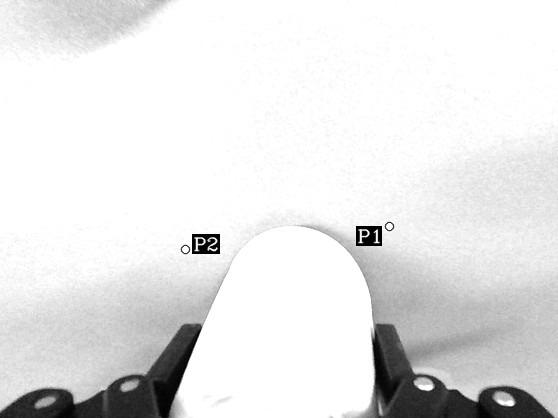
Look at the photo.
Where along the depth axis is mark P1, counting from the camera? 18.2 cm
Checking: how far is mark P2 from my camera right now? 19.3 cm
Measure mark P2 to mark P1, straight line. 9.3 cm
